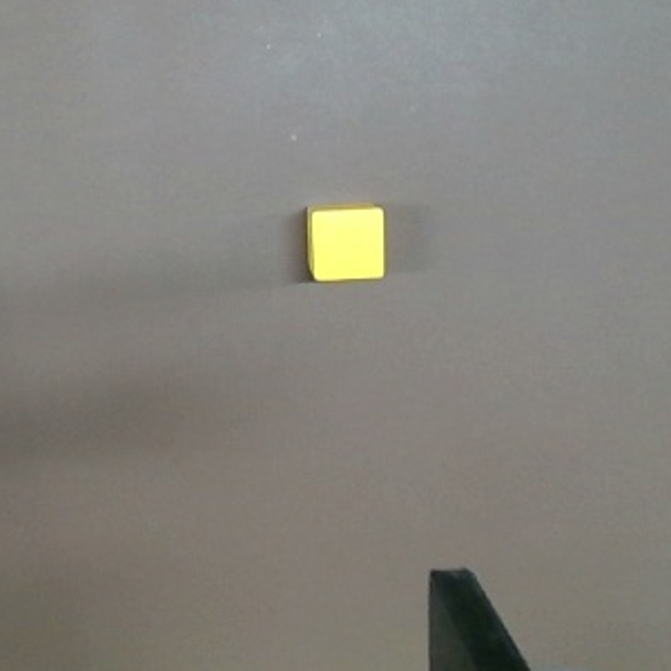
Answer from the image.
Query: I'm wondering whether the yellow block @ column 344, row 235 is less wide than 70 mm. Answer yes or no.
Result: yes
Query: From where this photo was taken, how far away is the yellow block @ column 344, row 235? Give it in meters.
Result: About 0.609 m from the camera.
